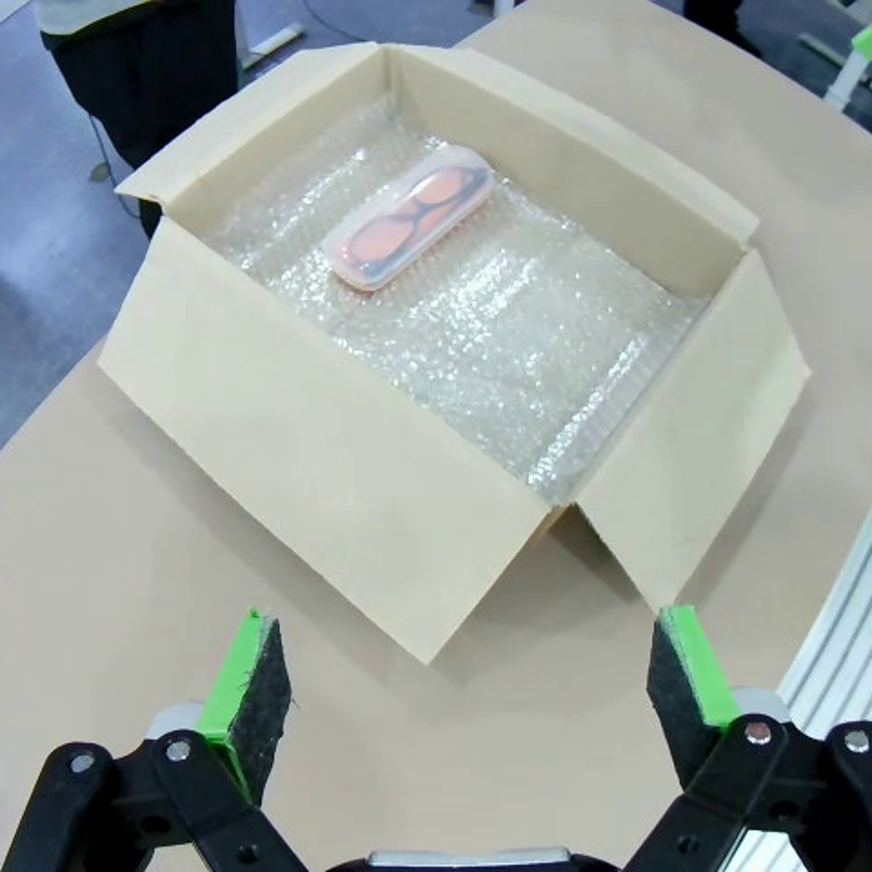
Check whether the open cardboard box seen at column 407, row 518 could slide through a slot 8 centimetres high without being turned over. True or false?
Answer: False.
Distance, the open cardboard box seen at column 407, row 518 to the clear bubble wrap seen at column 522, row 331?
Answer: roughly 19.5 centimetres
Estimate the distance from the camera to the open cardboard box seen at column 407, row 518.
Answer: About 38.9 centimetres from the camera.
